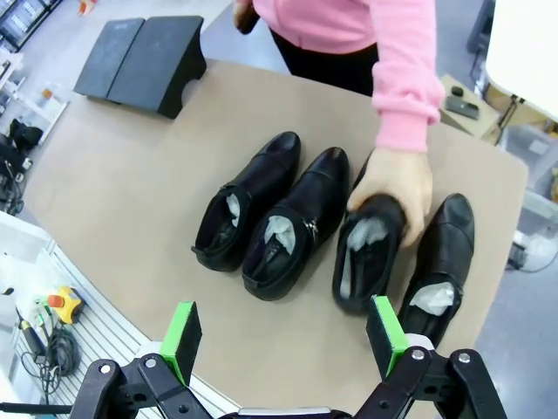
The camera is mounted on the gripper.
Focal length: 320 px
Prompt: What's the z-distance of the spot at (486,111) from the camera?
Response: Roughly 117.3 centimetres.

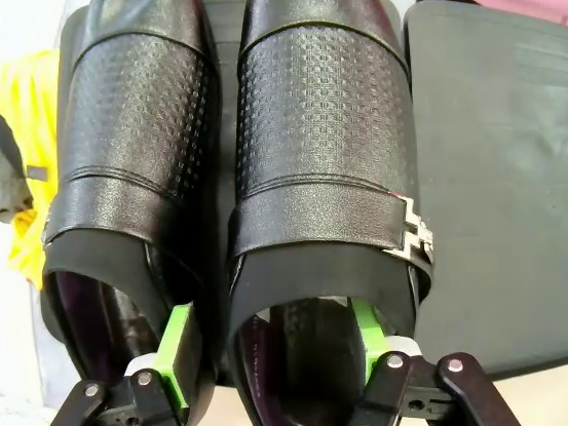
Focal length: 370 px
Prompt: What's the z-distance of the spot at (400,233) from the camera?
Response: Roughly 12.5 centimetres.

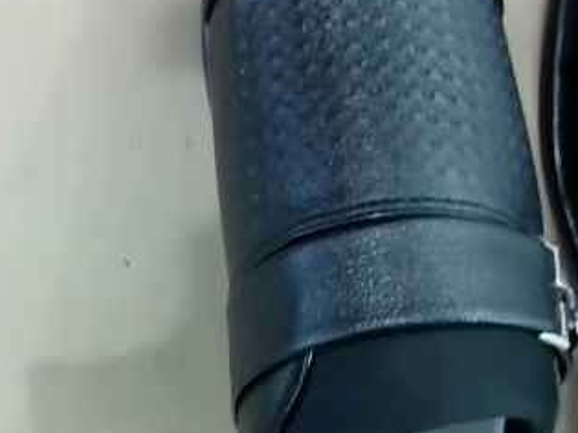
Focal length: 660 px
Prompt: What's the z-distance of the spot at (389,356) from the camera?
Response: Roughly 11.7 centimetres.

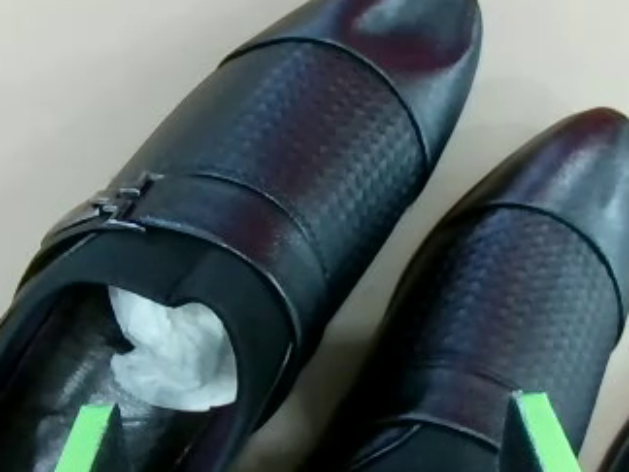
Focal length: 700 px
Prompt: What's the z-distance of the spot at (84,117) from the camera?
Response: Roughly 25.8 centimetres.

